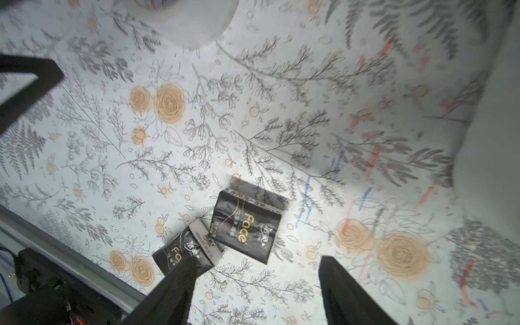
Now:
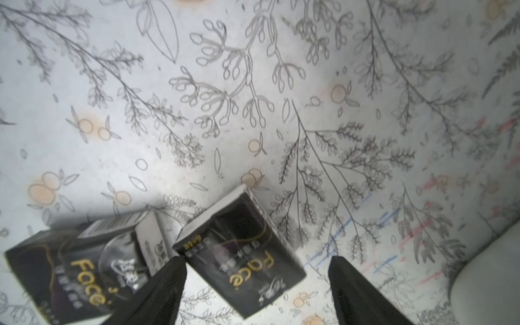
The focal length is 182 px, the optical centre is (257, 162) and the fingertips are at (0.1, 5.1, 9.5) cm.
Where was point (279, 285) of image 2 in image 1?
[268, 230]
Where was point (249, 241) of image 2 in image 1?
[235, 212]
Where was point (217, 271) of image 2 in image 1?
[229, 237]
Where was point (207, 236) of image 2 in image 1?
[215, 220]
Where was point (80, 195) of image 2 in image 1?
[171, 224]
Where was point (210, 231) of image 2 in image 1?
[214, 218]
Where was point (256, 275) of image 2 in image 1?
[249, 230]
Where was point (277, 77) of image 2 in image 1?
[221, 124]
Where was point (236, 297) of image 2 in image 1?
[249, 249]
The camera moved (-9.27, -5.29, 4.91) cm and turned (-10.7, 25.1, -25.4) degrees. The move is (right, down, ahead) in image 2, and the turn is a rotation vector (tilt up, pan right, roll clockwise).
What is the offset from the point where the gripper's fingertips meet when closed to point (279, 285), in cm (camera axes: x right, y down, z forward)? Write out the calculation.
Same point in image 1: (268, 230)
Lens distortion: small
With the camera's turn undone = (268, 230) rotated by (10.7, -25.1, 25.4) degrees = (163, 179)
Parallax in x = 163 - 279 = -116 px
Pixels from centre = 163 - 257 = -94 px
Depth = (focal length * move right - pixels from centre * move ahead) / parallax = (182 * (-9.27) - (-94) * 4.91) / (-116) = (-1687.14 - (-461.54)) / (-116) = -1225.6 / (-116) = 10.6 cm
Right of the camera: about 1.3 cm
Down from the camera: about 6.7 cm
Offset = (right, down, depth) - fingertips = (1.3, 6.7, 10.6) - (0.1, 5.1, 9.5) = (1.2, 1.6, 1.1) cm
Between the fingers? no
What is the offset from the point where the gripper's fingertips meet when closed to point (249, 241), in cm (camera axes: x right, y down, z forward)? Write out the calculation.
Same point in image 1: (235, 212)
Lens distortion: small
With the camera's turn undone = (235, 212) rotated by (10.7, -25.1, 25.4) degrees = (132, 147)
Parallax in x = 132 - 249 = -117 px
Pixels from centre = 132 - 257 = -125 px
Depth = (focal length * move right - pixels from centre * move ahead) / parallax = (182 * (-9.27) - (-125) * 4.91) / (-117) = (-1687.14 - (-613.75)) / (-117) = -1073.39 / (-117) = 9.2 cm
Right of the camera: about -0.4 cm
Down from the camera: about 3.8 cm
Offset = (right, down, depth) - fingertips = (-0.4, 3.8, 9.2) - (0.1, 5.1, 9.5) = (-0.5, -1.3, -0.3) cm
Between the fingers? maybe
